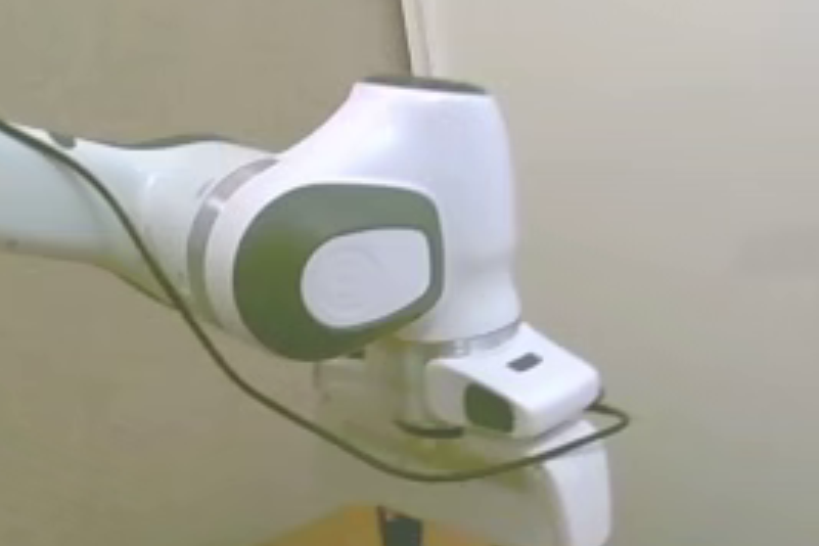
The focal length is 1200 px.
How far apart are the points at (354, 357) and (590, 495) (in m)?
0.178
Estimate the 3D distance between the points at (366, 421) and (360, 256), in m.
0.178
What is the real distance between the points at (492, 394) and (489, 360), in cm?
2.5
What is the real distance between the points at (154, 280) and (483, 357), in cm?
17.5
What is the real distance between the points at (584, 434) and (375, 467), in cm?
14.9
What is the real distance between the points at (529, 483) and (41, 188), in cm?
28.6
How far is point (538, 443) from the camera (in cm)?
62.1
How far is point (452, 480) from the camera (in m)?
0.681
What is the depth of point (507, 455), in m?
0.645
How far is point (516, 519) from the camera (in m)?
0.657
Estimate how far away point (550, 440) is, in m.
0.624
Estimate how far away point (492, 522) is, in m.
0.670
